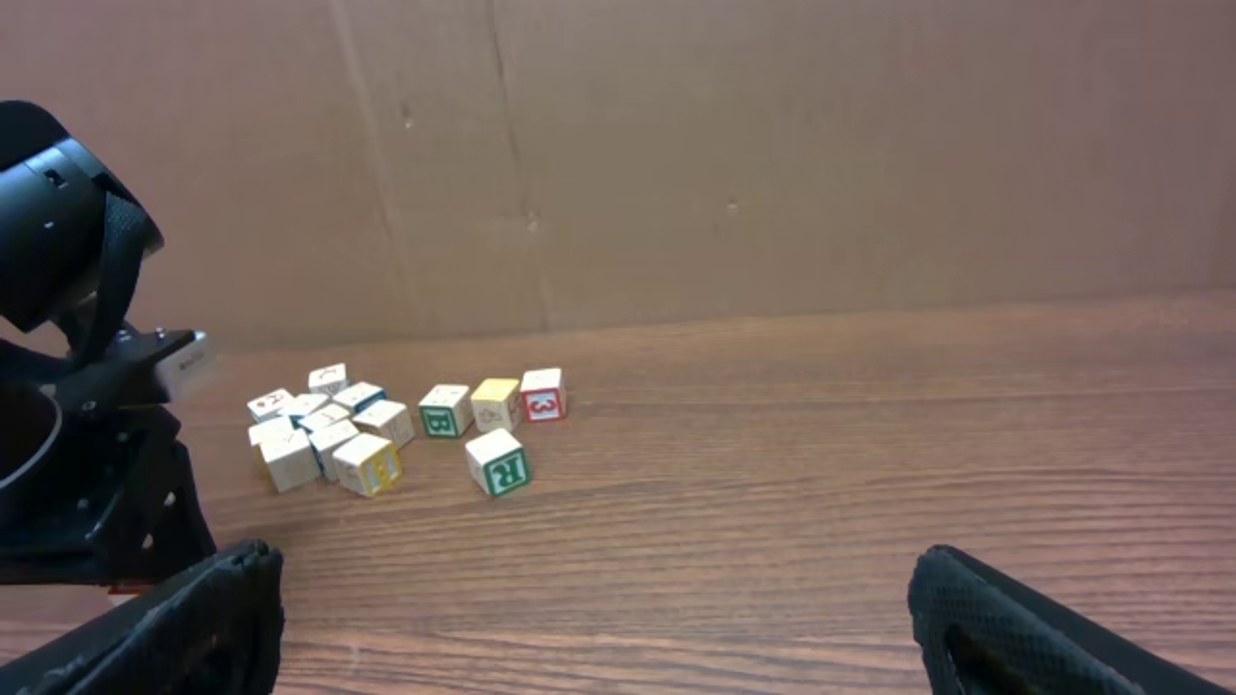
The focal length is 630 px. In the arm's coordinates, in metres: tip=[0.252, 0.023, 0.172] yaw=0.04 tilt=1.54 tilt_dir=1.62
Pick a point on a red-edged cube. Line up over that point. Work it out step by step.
Red-edged cube: at (545, 396)
Going straight down, the gripper lands: below the picture
Gap right in the picture ≈ -0.076 m
Gap up in the picture ≈ 0.347 m
Picture right, in the arm's axes = (cos(yaw), sin(yaw)) = (cos(0.04), sin(0.04)) = (0.999, 0.040)
Picture up, in the arm's axes = (-sin(yaw), cos(yaw)) = (-0.040, 0.999)
Move = gap right × picture right + gap up × picture up = -0.076 × (0.999, 0.040) + 0.347 × (-0.040, 0.999) = (-0.090, 0.344) m
Target = tip + move = (0.252, 0.023) + (-0.090, 0.344) = (0.162, 0.367) m
Length of the move = √((-0.090)² + 0.344²) = 0.356 m
Already lined up (within 0.02 m)? 0.356 ≥ 0.02, so no
